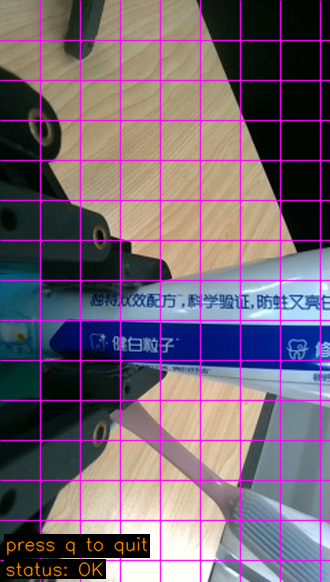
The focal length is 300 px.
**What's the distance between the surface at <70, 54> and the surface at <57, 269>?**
0.214 meters.

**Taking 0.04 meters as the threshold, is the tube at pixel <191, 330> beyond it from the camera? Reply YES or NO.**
YES.

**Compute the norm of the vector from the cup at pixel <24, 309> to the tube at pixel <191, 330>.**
0.049 meters.

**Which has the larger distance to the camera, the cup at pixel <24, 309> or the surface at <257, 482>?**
The surface at <257, 482>.

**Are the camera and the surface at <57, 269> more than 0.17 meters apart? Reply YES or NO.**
NO.

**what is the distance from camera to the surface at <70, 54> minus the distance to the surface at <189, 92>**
-0.110 meters.

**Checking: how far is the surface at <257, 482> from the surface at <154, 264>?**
1.564 meters.

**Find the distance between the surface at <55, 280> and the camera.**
0.079 meters.

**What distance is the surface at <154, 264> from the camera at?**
0.092 meters.

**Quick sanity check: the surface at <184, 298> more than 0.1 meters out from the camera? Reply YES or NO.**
NO.

